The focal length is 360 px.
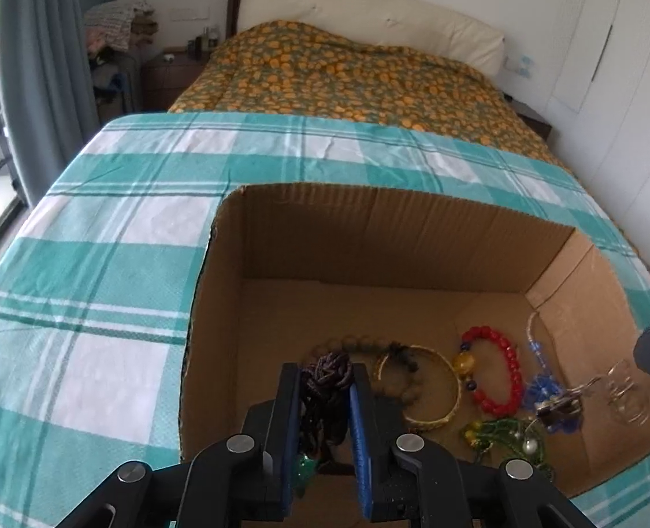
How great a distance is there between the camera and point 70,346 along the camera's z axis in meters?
0.210

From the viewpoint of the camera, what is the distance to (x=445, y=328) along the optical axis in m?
0.272

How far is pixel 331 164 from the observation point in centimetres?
42.5

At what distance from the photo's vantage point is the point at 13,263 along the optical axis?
0.248 m

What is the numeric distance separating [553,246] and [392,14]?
200.7 cm

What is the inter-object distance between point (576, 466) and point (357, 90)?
1.622m

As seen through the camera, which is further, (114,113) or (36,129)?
(114,113)

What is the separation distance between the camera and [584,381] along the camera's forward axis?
227 millimetres

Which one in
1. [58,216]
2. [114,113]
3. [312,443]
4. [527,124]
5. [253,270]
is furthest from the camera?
[527,124]

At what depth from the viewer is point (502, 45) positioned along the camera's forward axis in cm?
179.0

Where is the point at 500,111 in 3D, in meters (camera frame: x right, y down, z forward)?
(0.978, -0.862, 1.698)

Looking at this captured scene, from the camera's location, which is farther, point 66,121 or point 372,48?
point 372,48

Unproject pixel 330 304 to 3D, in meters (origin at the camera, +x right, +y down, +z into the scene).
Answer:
(0.004, 0.030, 0.270)

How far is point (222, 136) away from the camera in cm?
45.2

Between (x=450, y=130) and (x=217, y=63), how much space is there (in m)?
1.177

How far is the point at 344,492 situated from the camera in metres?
0.173

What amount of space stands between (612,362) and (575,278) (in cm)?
8.4

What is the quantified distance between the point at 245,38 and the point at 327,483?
197.7 centimetres

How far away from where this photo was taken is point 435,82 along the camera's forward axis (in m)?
1.712

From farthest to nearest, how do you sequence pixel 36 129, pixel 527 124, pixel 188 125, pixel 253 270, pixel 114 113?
pixel 527 124 > pixel 114 113 > pixel 36 129 > pixel 188 125 > pixel 253 270

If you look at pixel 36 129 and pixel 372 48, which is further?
pixel 372 48

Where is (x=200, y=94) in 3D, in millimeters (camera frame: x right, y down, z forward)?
(-498, -694, 1273)

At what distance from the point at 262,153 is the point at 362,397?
1.261 feet
